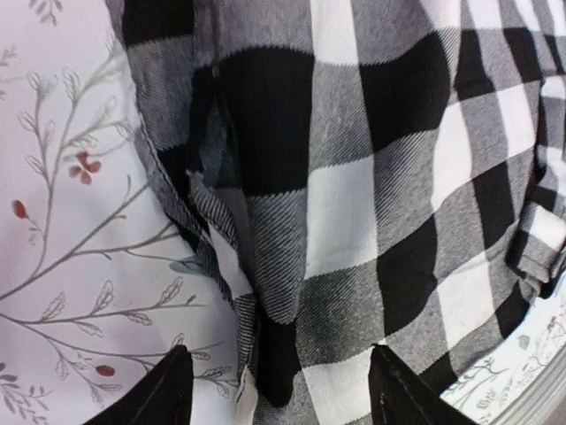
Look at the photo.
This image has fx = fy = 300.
> hey which is further back, the point at (505, 85) or the point at (368, 282)
a: the point at (505, 85)
b: the point at (368, 282)
a
> Give me the depth of the point at (483, 366).
a: 32 cm
b: 65 cm
c: 133 cm
d: 15 cm
d
> What's the depth to the point at (433, 401)?
a: 1 cm
b: 3 cm
c: 6 cm
c
> Find the distance between the point at (49, 213) and the camera.
a: 9 cm
b: 19 cm
a
> camera to the point at (155, 69) distance pls
a: 17 cm
b: 9 cm
b
